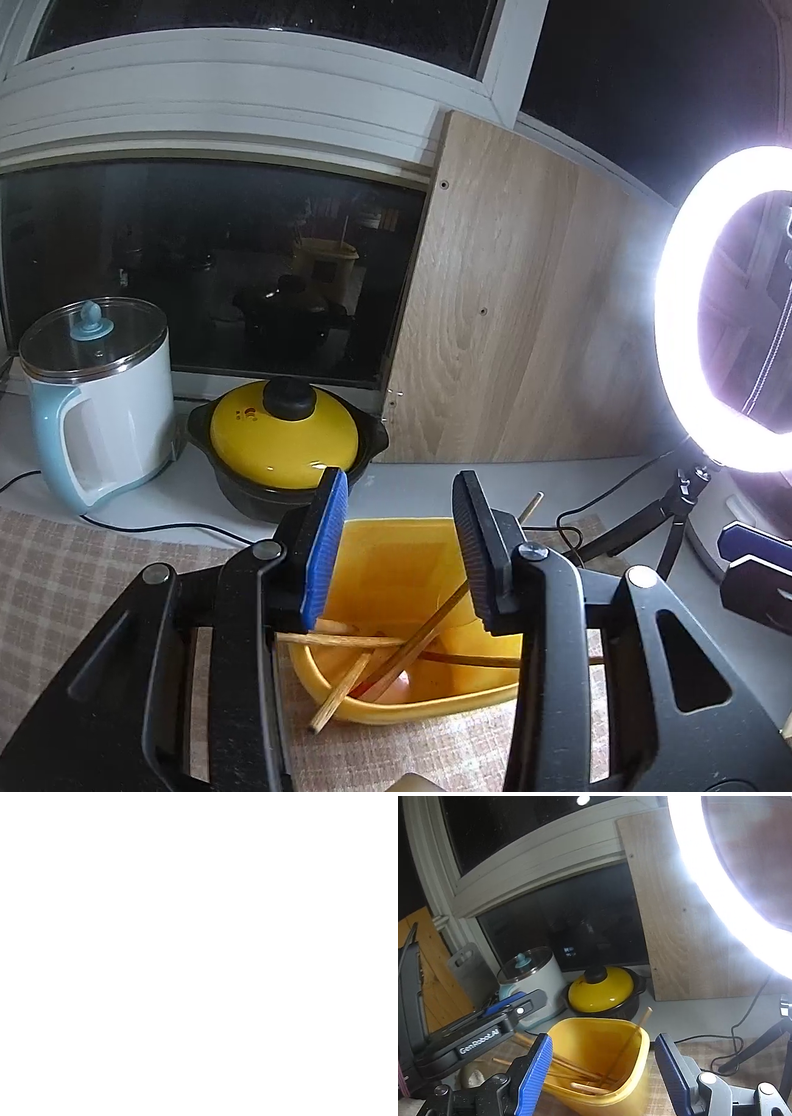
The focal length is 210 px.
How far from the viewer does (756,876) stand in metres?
0.127

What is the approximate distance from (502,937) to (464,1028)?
2.109ft

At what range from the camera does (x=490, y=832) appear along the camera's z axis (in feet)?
1.583

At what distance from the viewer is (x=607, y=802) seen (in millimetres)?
355

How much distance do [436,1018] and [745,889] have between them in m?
0.779

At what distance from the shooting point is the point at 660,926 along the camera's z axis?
0.405 meters

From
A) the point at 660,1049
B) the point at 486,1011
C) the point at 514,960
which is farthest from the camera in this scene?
the point at 514,960

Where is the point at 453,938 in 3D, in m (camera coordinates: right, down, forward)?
(-0.522, -0.082, 0.662)

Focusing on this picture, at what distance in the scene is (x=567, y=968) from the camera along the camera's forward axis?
69.3cm

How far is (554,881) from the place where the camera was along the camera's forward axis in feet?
1.741

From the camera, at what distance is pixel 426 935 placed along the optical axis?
53.3cm

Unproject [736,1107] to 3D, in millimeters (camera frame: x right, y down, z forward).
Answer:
(55, 57, 52)

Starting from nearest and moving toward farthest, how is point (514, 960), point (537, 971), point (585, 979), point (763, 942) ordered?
point (763, 942)
point (585, 979)
point (537, 971)
point (514, 960)

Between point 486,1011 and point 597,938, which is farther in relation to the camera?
point 597,938

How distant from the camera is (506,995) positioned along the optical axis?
45.7 cm

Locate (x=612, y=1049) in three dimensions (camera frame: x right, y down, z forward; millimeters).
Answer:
(25, 129, 276)

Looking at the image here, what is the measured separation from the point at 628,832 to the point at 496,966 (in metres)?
0.671

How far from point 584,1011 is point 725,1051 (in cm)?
27.7

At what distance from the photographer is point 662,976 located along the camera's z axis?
444 mm

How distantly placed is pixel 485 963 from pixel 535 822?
0.539m

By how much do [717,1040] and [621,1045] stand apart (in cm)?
19.7

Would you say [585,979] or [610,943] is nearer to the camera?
[585,979]

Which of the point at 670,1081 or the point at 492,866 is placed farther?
the point at 492,866
